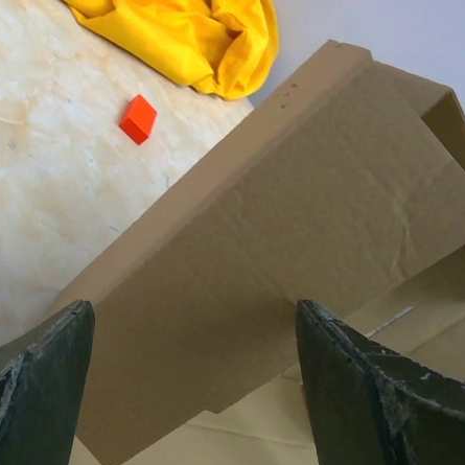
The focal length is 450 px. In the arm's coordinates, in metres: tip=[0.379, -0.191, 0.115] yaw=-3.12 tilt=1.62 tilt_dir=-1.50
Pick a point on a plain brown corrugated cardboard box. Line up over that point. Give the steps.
Plain brown corrugated cardboard box: pixel (340, 193)
Where the gripper would land: (164, 327)
Offset right in the image ≈ 0.009 m
Offset up in the image ≈ 0.019 m
Image right, in the arm's axes = (cos(yaw), sin(yaw)) = (cos(-3.12), sin(-3.12)) = (-1.000, -0.022)
Image up, in the arm's axes = (-sin(yaw), cos(yaw)) = (0.022, -1.000)
Move = offset right × image right + offset up × image up = 0.009 × (-1.000, -0.022) + 0.019 × (0.022, -1.000) = (-0.009, -0.019) m
Goal = tip + move = (0.379, -0.191) + (-0.009, -0.019) = (0.370, -0.210) m
Length of the move = √((-0.009)² + (-0.019)²) = 0.021 m
Lined up to begin with (within 0.02 m)? 0.021 ≥ 0.02, so no
